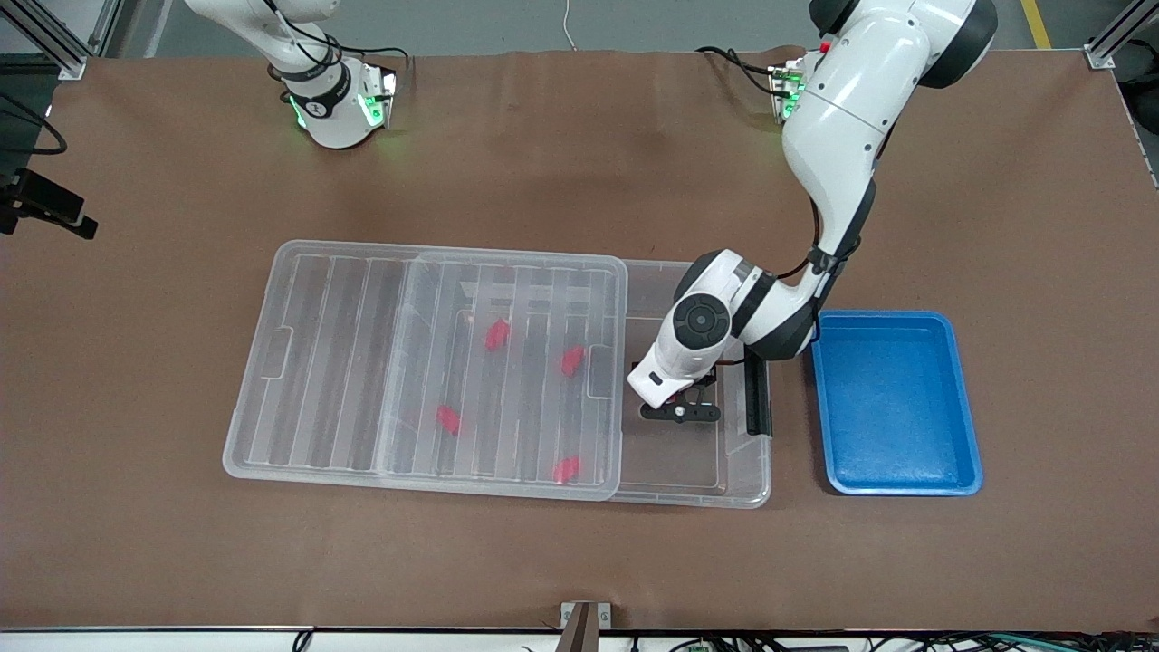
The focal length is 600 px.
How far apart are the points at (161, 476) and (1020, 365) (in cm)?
157.0
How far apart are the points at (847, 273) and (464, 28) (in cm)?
203.4
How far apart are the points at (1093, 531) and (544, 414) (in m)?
0.935
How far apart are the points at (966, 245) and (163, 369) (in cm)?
157.8
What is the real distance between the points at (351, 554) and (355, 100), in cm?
88.8
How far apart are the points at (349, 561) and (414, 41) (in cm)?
216.7
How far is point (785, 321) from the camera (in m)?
0.759
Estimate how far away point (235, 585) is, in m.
0.994
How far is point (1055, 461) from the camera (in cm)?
103.8
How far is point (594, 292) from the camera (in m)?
0.969
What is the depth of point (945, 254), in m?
1.188
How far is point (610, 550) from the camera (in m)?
1.005
